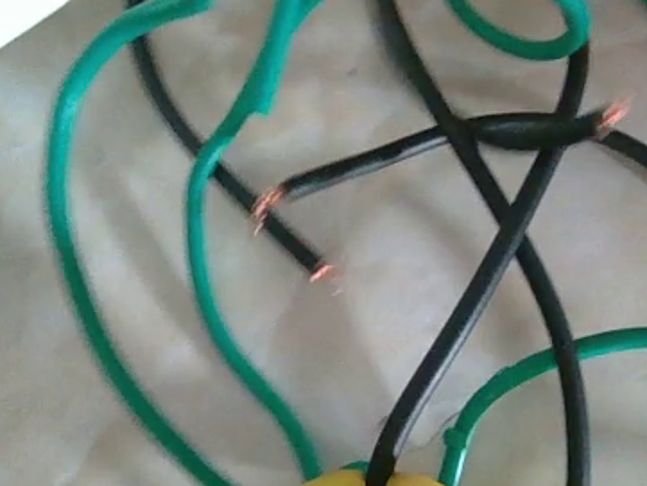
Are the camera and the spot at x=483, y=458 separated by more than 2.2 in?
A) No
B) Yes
B
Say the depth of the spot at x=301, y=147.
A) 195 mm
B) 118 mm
B
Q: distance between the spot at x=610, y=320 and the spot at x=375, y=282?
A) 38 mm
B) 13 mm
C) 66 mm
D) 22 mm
A
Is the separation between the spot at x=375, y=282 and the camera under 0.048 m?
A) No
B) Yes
A
